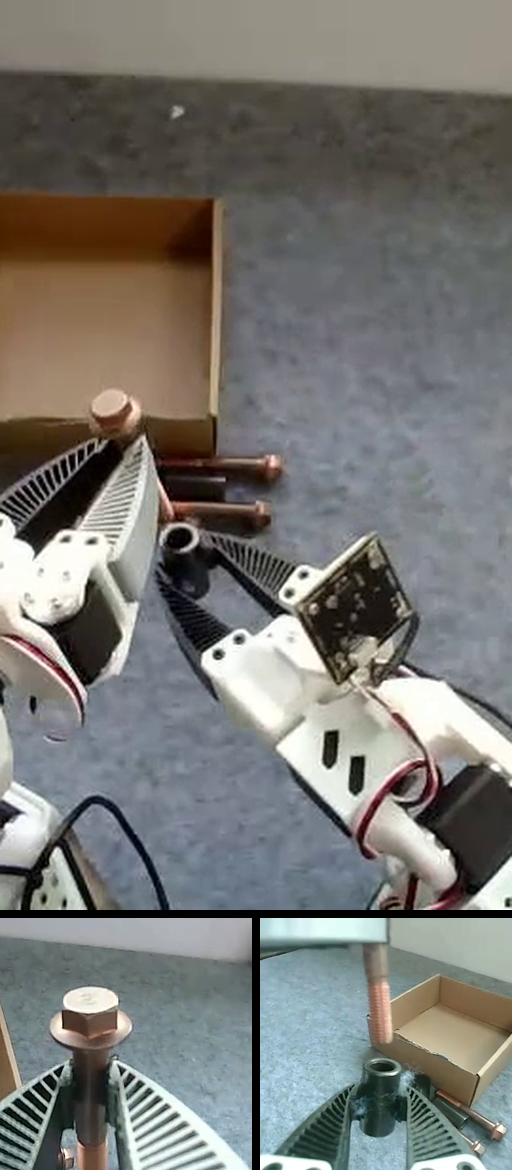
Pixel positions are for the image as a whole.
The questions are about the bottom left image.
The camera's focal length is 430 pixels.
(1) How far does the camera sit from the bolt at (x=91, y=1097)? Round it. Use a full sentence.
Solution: The bolt at (x=91, y=1097) is at a depth of 0.13 meters.
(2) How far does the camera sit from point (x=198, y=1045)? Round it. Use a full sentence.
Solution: Point (x=198, y=1045) is at a depth of 0.48 meters.
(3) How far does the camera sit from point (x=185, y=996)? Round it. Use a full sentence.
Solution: Point (x=185, y=996) is at a depth of 0.55 meters.
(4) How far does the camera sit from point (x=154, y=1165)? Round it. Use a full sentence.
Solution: Point (x=154, y=1165) is at a depth of 0.09 meters.
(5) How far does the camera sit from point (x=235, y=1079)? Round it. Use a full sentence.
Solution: Point (x=235, y=1079) is at a depth of 0.46 meters.
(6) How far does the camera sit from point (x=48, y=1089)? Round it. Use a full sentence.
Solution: Point (x=48, y=1089) is at a depth of 0.12 meters.
